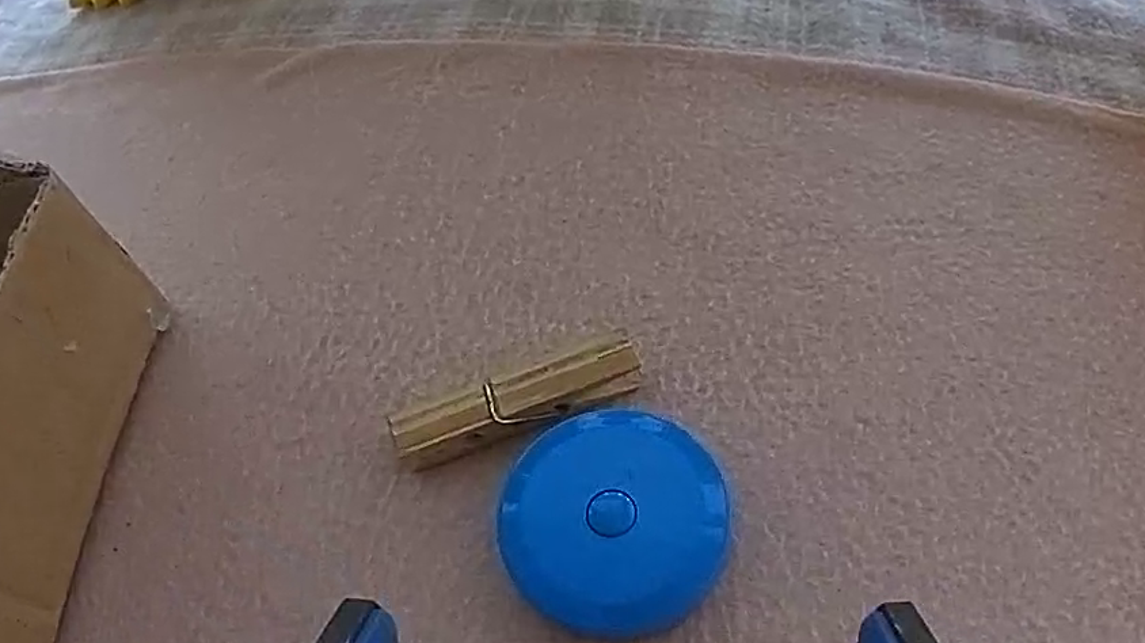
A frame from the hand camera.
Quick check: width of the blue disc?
4.9 cm

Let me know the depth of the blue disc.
17.2 cm

